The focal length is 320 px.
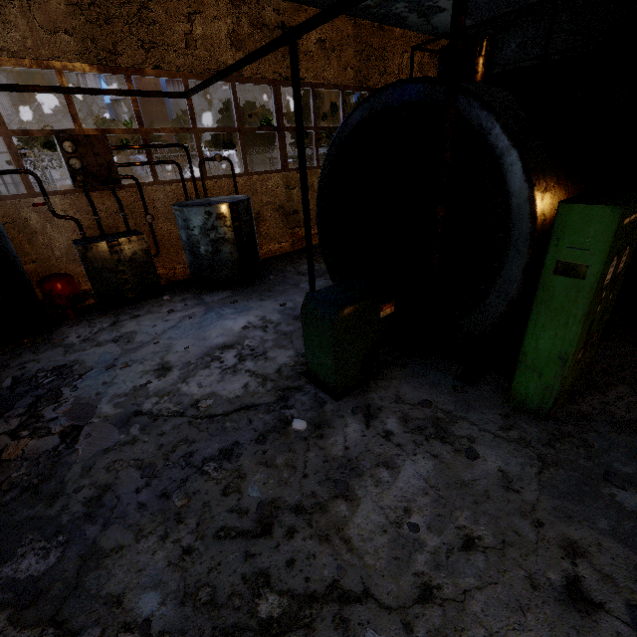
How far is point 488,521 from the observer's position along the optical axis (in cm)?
284

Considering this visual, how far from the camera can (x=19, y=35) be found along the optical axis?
6.15 metres

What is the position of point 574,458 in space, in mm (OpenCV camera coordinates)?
(2681, 1463, 3332)

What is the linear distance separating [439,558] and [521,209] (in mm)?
3318

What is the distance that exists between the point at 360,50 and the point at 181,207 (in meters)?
8.56

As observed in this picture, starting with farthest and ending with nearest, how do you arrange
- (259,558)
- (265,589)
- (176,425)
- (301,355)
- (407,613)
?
(301,355) → (176,425) → (259,558) → (265,589) → (407,613)

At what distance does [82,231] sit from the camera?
7355 millimetres

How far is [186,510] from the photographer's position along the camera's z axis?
10.2 feet

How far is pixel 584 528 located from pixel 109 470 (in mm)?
4715

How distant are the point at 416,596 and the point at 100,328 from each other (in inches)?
287

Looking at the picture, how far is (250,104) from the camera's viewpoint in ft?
126

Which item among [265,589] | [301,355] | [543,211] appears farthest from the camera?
[301,355]

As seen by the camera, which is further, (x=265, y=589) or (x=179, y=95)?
(x=179, y=95)

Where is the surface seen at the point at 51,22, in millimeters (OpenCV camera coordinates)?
(-5323, -5898, 6344)

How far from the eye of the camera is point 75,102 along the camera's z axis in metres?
78.6

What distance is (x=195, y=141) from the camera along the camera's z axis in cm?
862

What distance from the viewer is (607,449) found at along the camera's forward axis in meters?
3.40

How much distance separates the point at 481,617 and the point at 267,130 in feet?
36.7

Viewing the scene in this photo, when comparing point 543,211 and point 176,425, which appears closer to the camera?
point 543,211

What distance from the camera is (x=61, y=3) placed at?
6348 millimetres

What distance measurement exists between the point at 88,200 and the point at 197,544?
783 cm

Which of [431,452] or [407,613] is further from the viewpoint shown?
[431,452]

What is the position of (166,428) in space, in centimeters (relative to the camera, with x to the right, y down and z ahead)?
(-196, 142, 411)
